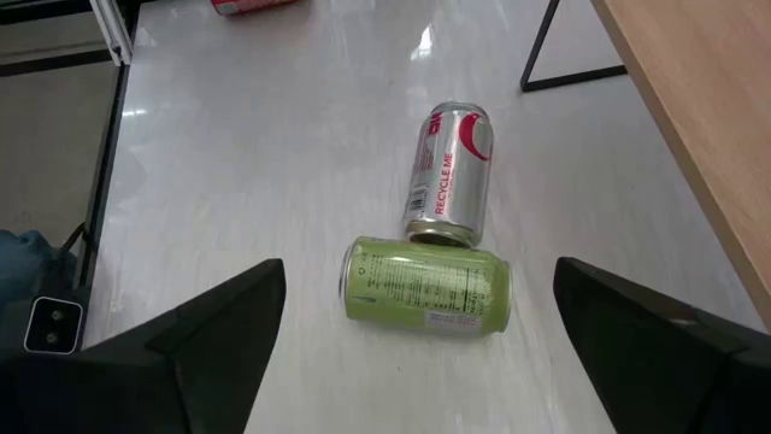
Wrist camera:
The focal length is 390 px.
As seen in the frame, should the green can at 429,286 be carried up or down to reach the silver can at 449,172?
up
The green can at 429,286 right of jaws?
yes
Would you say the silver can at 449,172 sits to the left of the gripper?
no
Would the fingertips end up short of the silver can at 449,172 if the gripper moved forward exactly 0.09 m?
yes
